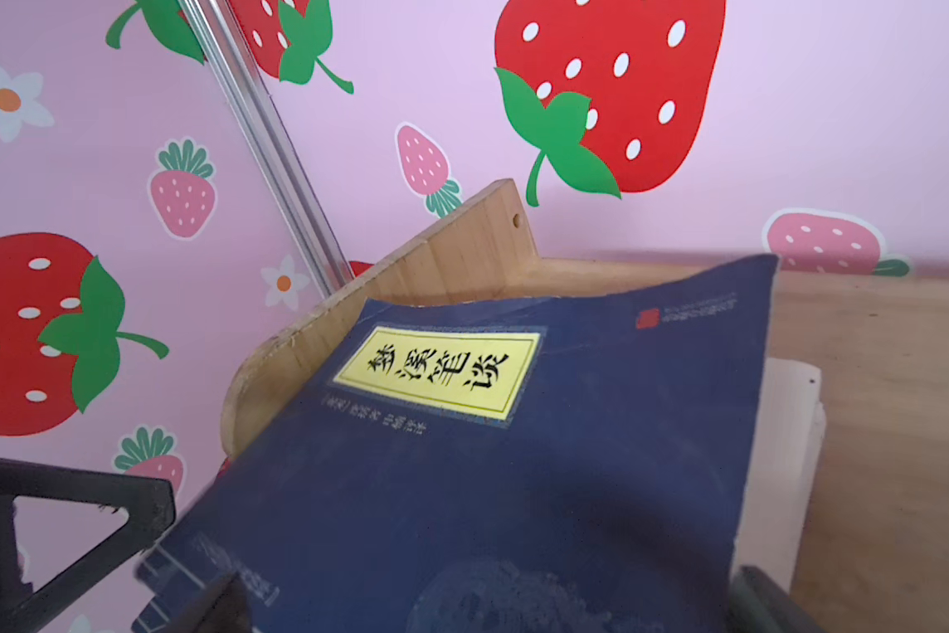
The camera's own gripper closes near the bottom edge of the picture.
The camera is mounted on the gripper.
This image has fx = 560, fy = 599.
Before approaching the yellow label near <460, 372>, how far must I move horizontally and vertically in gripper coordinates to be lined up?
Left by 0.3 in and down by 1.0 in
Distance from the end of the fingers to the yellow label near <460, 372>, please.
About 4.1 in
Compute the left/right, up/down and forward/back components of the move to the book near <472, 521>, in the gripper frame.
Left by 0.1 in, down by 1.3 in and forward by 1.8 in
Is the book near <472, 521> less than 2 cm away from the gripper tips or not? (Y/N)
N
